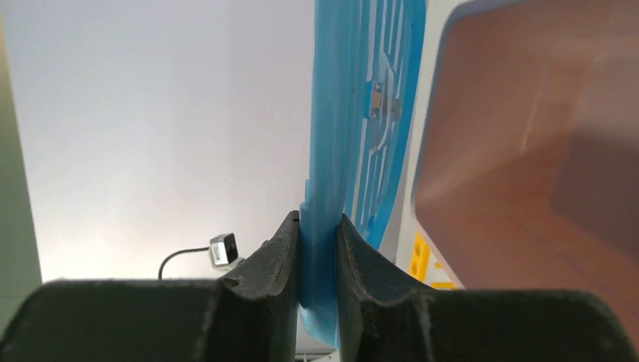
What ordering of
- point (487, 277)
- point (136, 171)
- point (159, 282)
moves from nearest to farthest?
point (159, 282) → point (487, 277) → point (136, 171)

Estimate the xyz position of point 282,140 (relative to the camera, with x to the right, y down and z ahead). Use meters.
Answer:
(-0.099, -0.102, 0.822)

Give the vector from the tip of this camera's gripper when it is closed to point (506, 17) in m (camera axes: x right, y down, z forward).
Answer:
(0.141, -0.141, 0.094)

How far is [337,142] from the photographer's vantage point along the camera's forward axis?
11.2 centimetres

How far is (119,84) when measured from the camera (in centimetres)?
75.5

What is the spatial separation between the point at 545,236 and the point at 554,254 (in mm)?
29

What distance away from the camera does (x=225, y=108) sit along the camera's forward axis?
2.592ft

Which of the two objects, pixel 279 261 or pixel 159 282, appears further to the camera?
pixel 279 261

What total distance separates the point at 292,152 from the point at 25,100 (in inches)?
24.79

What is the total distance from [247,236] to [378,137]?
0.766 m

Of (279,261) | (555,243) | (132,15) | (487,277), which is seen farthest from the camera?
(132,15)

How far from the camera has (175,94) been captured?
2.532 ft

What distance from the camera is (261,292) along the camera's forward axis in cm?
6.7

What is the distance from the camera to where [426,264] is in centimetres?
43.9

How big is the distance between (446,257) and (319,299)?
188 mm

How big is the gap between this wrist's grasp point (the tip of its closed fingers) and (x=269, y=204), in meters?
0.726

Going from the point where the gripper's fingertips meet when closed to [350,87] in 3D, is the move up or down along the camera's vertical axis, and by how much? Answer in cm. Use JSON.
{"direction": "up", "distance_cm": 4.8}

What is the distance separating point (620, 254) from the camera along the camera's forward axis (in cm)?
26.8

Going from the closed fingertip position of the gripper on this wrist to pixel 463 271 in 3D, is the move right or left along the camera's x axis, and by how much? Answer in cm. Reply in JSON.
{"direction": "right", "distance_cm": 11.5}

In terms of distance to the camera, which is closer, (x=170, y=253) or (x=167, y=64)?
(x=167, y=64)

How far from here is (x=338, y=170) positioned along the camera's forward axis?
11.4cm

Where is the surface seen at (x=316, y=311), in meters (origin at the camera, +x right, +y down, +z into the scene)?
(-0.002, 0.050, 0.125)

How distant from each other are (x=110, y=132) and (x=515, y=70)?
2.767ft

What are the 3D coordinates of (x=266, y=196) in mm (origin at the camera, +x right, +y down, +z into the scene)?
(-147, 40, 854)

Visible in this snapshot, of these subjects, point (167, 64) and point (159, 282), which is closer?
point (159, 282)

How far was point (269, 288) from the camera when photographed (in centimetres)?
6.9

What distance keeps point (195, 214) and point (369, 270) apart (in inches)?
33.17
